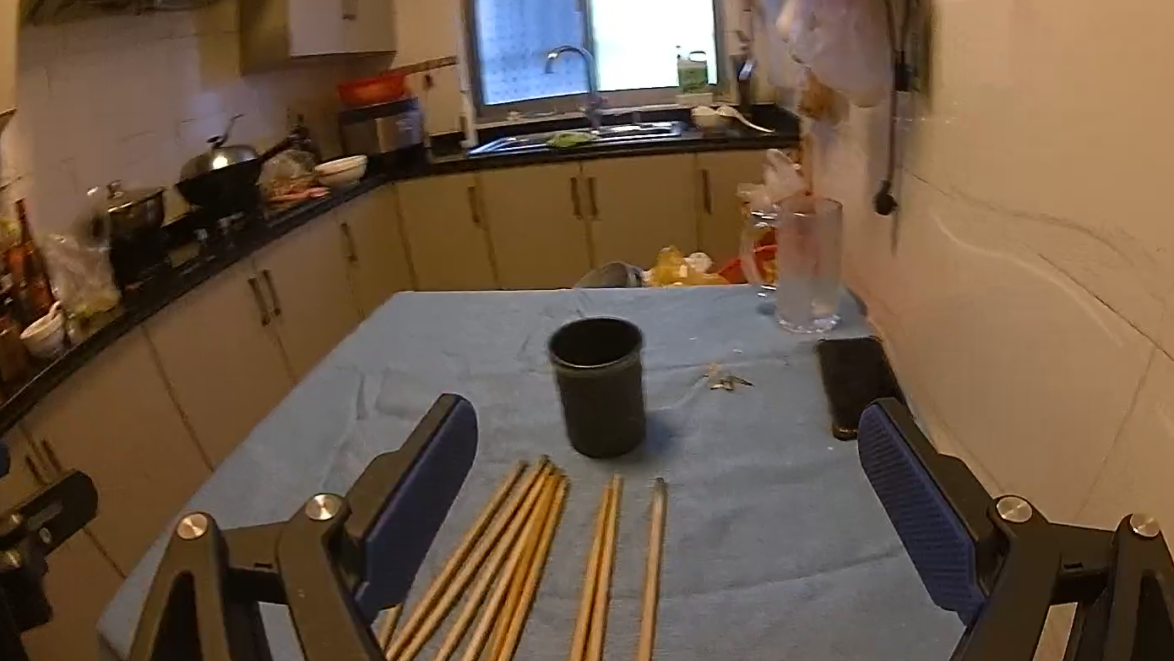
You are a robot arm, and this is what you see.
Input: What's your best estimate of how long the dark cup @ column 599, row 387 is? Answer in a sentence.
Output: I'd say 5.0 inches.
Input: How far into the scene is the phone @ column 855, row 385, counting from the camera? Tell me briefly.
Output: 19.1 inches.
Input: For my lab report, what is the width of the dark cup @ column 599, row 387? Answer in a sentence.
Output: I'd put it at 2.8 inches.
